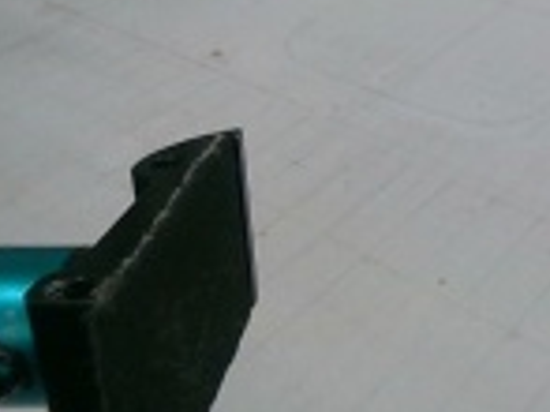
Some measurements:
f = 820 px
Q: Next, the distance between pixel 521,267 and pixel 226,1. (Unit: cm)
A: 25.9 centimetres.
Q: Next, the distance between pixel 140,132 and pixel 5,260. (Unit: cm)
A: 28.1 centimetres.
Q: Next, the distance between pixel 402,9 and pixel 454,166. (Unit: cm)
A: 13.8 centimetres.
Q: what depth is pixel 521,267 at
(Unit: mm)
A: 255 millimetres.
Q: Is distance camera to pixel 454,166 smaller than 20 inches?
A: Yes.
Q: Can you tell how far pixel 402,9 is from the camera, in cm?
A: 41.0 centimetres.
